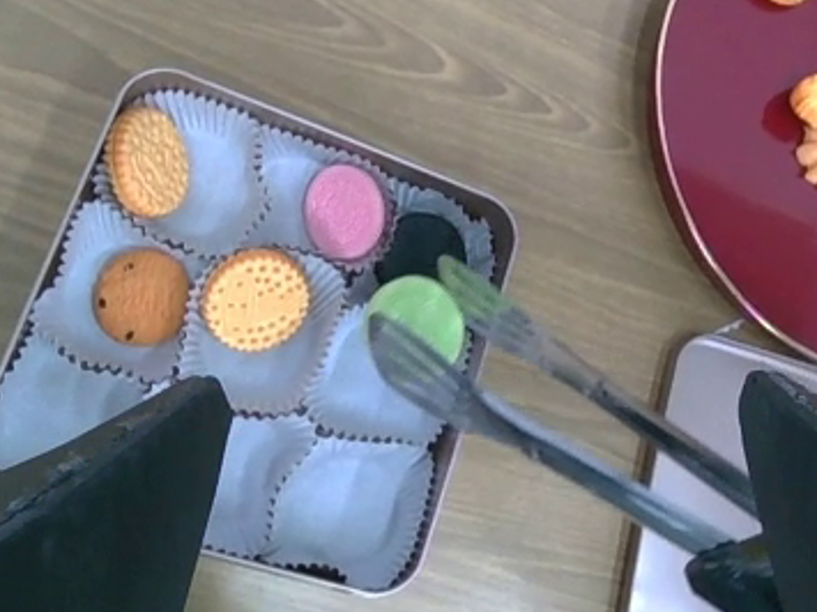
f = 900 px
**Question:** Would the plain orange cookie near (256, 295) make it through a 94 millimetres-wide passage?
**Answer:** Yep.

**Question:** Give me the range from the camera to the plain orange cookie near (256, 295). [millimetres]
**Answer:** 386

